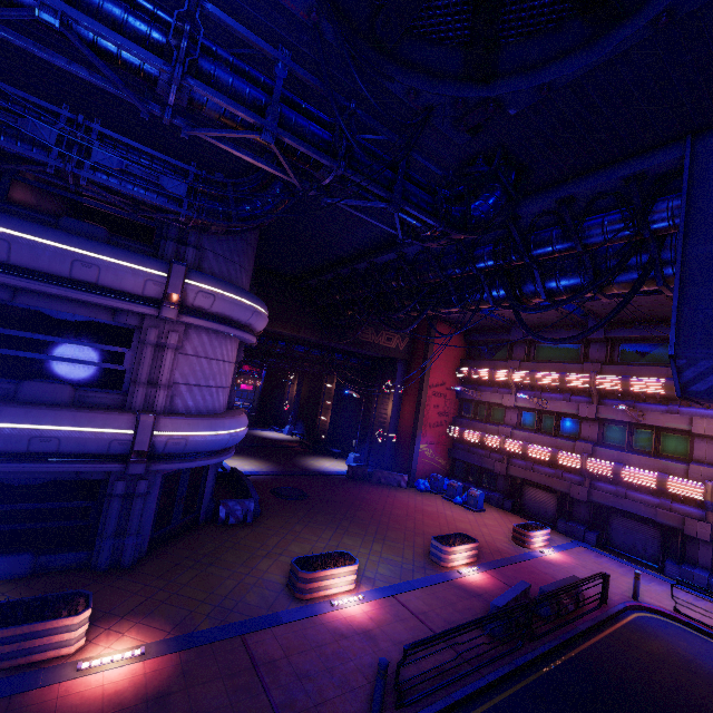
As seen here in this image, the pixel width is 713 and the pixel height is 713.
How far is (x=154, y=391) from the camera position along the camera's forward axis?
1126cm

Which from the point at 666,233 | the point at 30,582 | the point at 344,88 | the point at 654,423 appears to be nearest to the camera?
the point at 344,88

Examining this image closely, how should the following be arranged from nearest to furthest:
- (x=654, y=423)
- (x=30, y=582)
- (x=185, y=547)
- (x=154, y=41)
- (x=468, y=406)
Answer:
1. (x=154, y=41)
2. (x=30, y=582)
3. (x=185, y=547)
4. (x=654, y=423)
5. (x=468, y=406)

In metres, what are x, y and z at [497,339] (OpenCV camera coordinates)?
(10.55, -1.29, 26.69)

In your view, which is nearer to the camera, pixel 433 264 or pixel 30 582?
pixel 30 582

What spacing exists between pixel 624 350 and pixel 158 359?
23.6 metres

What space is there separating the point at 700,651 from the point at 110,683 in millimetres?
17067

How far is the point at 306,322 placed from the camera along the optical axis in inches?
911

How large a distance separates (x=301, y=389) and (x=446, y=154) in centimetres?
3558

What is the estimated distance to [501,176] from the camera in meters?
8.52

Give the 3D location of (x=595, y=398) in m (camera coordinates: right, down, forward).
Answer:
(13.90, 2.43, 20.73)

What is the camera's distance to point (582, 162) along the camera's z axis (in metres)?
8.55

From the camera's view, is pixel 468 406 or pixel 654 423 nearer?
pixel 654 423

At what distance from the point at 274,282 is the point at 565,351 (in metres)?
19.2

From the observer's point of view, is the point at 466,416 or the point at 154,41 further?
the point at 466,416

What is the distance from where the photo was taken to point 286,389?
43938 mm

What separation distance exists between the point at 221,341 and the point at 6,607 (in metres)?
8.45

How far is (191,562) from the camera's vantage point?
1173 cm

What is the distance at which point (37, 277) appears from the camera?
939cm

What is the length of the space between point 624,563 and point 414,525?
34.4 feet

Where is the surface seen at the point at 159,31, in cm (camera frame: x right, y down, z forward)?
(-251, -414, 455)

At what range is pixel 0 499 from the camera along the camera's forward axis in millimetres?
9680

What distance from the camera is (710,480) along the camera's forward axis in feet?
53.2
